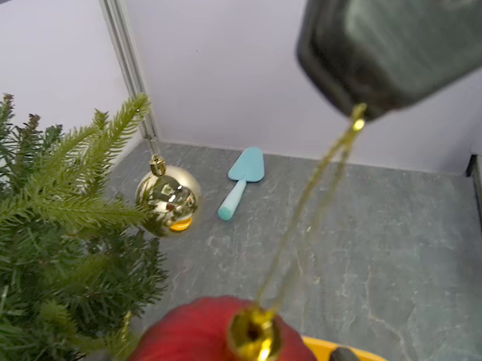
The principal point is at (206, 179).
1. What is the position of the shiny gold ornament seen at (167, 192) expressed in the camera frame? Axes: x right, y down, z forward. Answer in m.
(-0.037, 0.010, 0.274)
